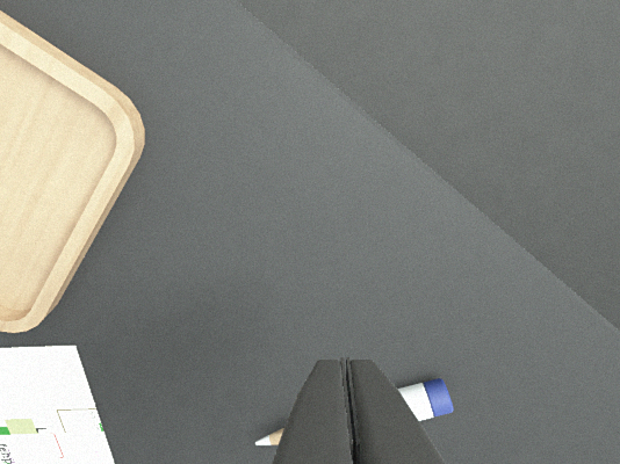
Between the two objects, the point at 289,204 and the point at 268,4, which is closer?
the point at 289,204

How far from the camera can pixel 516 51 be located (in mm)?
872

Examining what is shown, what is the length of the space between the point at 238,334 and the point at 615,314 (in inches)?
53.13

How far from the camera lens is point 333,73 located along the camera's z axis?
88.1cm

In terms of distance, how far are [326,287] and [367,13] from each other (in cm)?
80.3

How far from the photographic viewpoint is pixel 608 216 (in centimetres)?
104.0

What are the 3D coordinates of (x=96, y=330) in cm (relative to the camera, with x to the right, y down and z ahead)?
(-11.5, 5.3, 21.5)

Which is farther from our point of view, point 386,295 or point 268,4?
point 268,4

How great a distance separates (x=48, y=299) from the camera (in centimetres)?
19.2

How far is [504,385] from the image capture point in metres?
0.239

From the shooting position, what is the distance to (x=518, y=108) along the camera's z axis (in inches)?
36.29

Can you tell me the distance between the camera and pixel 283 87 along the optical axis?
0.167 m

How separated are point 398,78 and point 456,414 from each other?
79.5 centimetres

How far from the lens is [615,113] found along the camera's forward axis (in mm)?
931

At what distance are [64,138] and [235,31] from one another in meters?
0.086

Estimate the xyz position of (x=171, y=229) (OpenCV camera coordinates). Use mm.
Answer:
(-67, -1, 192)
